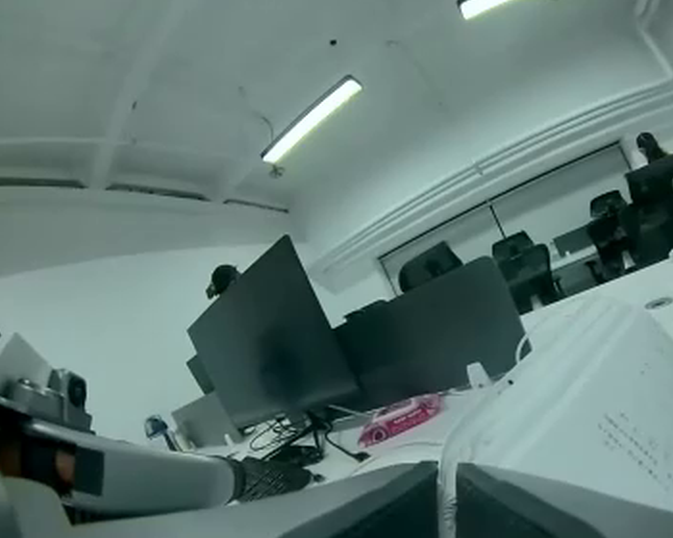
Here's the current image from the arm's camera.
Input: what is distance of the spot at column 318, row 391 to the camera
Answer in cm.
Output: 64.2 centimeters.
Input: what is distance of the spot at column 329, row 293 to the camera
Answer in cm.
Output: 447.1 centimeters.
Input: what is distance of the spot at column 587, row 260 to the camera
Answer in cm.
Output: 210.7 centimeters.
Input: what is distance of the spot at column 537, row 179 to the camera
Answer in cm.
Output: 292.1 centimeters.
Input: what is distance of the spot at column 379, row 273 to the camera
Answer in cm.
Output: 405.6 centimeters.
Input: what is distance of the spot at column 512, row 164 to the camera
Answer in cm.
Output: 273.7 centimeters.
